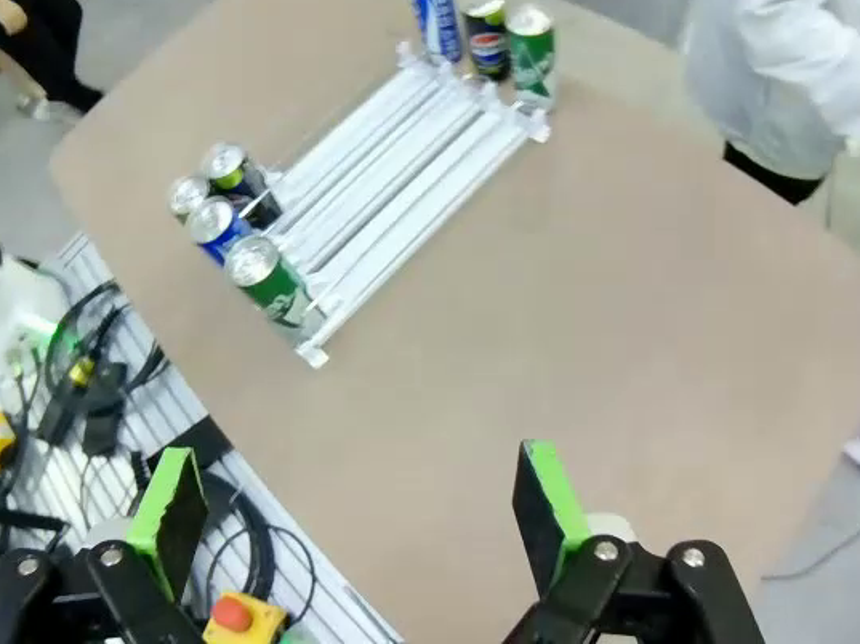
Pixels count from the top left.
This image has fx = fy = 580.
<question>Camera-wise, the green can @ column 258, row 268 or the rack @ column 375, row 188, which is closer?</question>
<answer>The green can</answer>
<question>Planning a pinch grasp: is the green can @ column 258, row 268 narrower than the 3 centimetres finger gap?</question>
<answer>No</answer>
